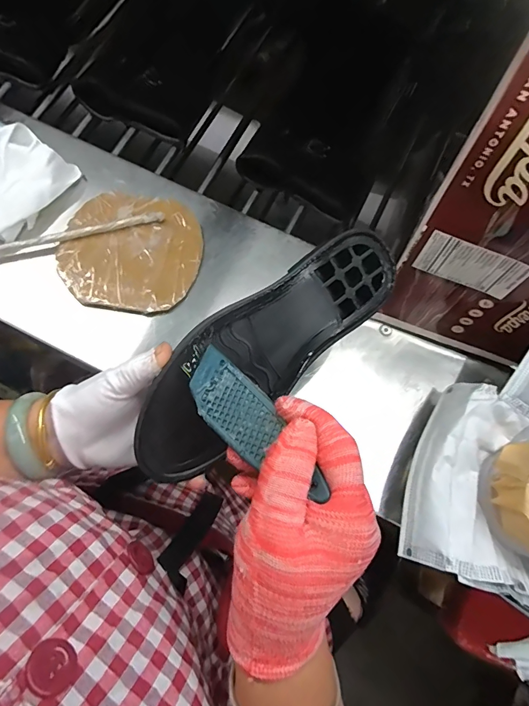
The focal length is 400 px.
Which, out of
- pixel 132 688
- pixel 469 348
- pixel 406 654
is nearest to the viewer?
pixel 132 688

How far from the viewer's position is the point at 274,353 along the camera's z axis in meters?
0.287

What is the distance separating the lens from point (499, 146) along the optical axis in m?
0.258

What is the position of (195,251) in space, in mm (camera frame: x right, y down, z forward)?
(-79, -115, 452)

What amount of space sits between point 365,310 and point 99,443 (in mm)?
223

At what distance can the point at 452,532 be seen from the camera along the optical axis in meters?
0.337

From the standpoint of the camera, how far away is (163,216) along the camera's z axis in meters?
0.453

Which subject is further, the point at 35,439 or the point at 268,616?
the point at 35,439

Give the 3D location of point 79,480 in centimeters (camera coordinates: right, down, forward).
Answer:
(-18.3, 12.6, 38.4)

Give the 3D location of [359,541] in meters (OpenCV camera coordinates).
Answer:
(0.043, 0.085, 0.183)

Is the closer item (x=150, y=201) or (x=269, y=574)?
(x=269, y=574)

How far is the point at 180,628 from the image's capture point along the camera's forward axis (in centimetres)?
25.1

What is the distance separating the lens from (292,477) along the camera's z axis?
0.187m

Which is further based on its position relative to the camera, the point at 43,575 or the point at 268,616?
the point at 43,575

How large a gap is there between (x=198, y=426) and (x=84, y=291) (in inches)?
9.35

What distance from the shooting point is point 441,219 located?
316mm

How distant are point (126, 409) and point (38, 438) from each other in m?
0.075

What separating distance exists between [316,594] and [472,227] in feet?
0.903

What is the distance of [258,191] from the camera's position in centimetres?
53.3

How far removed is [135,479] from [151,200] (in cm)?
31.4

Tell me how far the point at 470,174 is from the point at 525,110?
0.153 feet

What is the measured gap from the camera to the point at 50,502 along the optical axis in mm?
250

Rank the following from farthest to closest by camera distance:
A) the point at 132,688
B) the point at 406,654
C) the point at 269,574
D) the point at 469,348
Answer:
1. the point at 406,654
2. the point at 469,348
3. the point at 132,688
4. the point at 269,574
